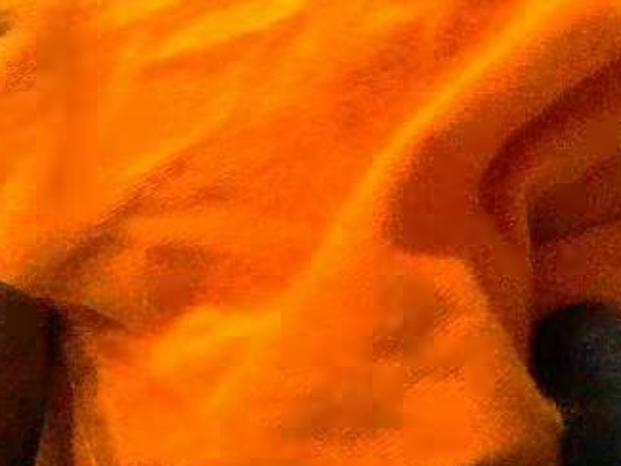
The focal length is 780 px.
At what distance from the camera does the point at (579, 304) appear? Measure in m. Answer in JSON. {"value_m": 0.090}
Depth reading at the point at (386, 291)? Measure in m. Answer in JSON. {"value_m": 0.075}
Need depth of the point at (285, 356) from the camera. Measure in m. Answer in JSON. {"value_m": 0.074}
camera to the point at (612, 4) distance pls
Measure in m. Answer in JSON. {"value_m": 0.092}
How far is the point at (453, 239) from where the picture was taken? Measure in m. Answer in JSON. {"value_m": 0.082}
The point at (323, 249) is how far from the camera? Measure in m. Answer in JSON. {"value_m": 0.080}
